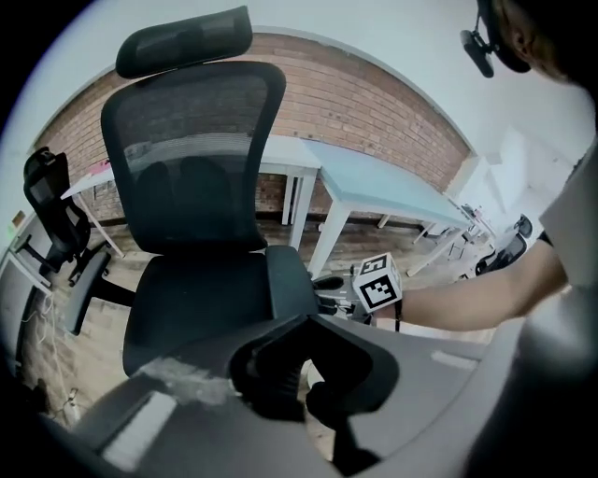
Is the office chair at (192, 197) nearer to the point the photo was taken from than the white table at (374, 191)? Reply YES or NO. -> YES
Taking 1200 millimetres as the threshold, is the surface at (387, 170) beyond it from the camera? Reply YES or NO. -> NO
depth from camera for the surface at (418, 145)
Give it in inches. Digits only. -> 36.3
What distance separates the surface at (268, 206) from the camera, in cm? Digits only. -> 122.8
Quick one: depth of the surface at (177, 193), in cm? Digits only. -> 28.3
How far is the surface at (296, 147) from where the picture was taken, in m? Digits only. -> 0.622
